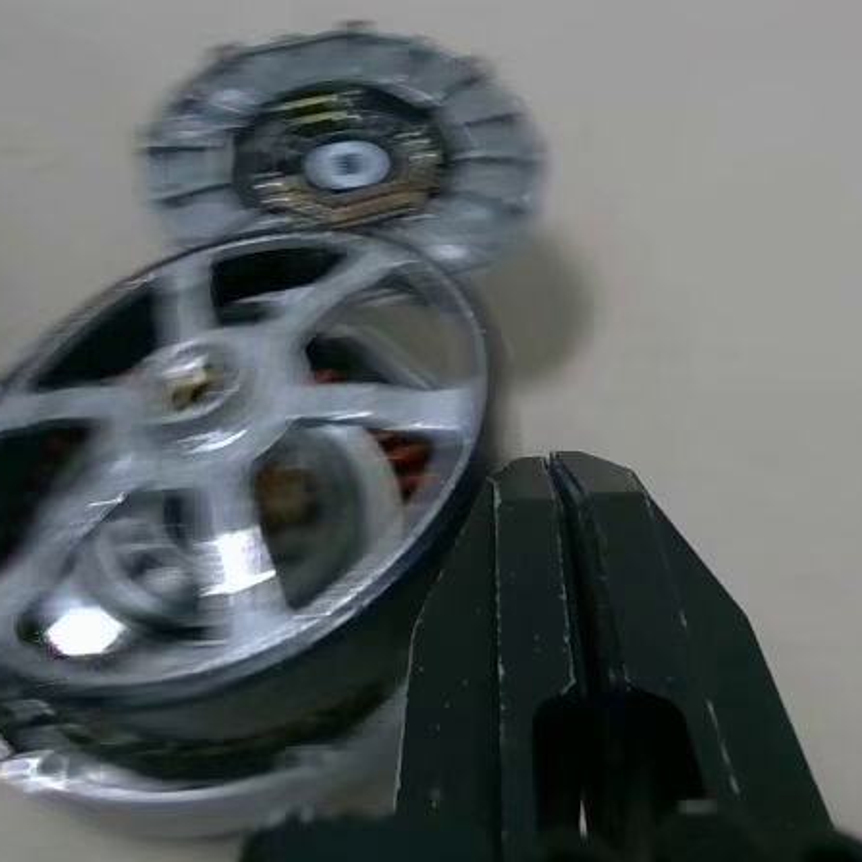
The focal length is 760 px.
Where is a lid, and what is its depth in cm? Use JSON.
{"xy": [348, 128], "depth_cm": 18.9}
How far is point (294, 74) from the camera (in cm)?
18.9
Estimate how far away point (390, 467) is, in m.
0.103
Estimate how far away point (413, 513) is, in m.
0.100
